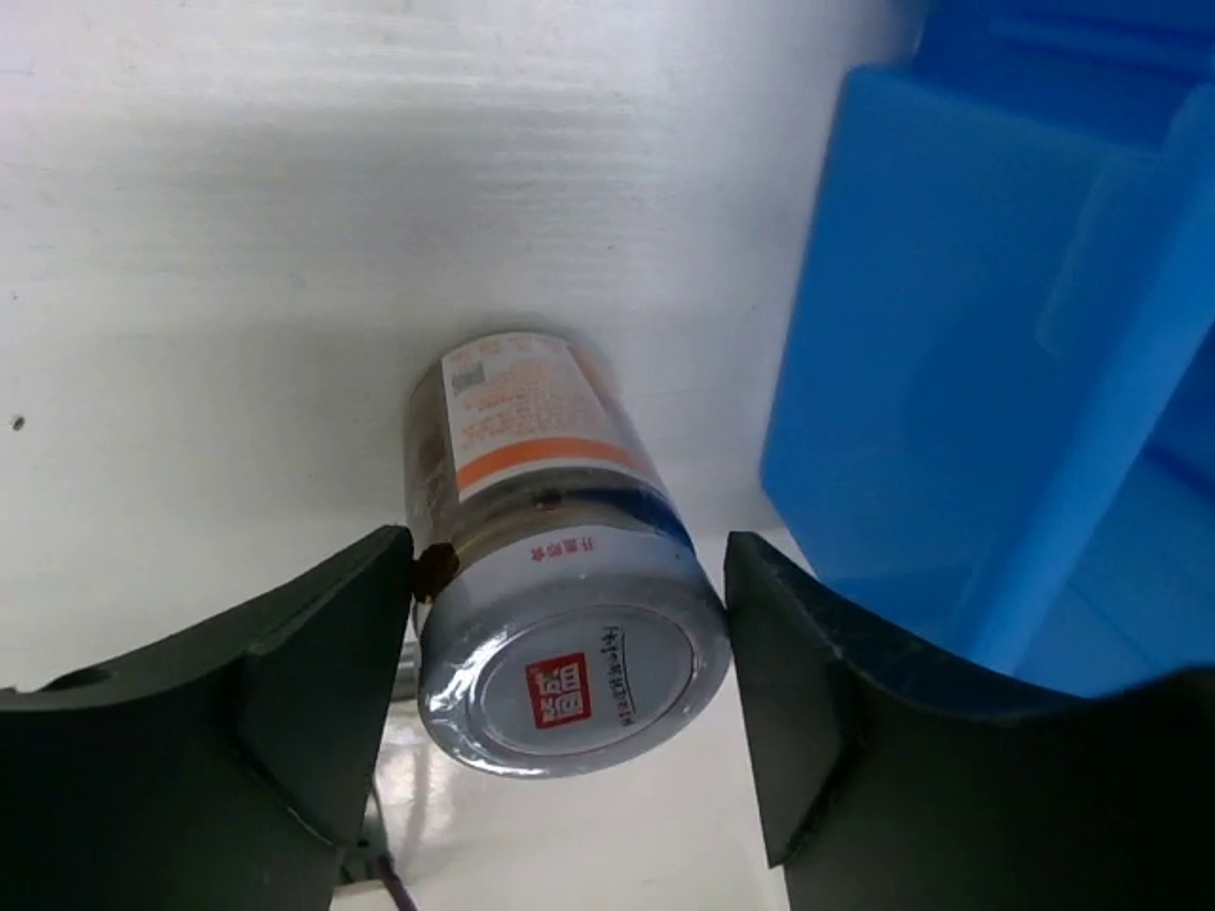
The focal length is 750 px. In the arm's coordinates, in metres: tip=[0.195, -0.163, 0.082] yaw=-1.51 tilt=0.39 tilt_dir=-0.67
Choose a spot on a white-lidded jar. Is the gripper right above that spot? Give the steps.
White-lidded jar: pixel (576, 644)
Where the gripper would land: (566, 546)
Gap right in the picture ≈ -0.004 m
Gap up in the picture ≈ -0.002 m
Picture right, in the arm's axes = (cos(yaw), sin(yaw)) = (cos(-1.51), sin(-1.51)) = (0.061, -0.998)
Picture up, in the arm's axes = (-sin(yaw), cos(yaw)) = (0.998, 0.061)
Move = gap right * picture right + gap up * picture up = -0.004 * (0.061, -0.998) + (-0.002) * (0.998, 0.061) = (-0.002, 0.004) m
Goal = tip + move = (0.195, -0.163) + (-0.002, 0.004) = (0.193, -0.159) m
Length of the move = sqrt((-0.002)^2 + 0.004^2) = 0.004 m
Lined up (within 0.02 m)? 0.004 < 0.02, so yes
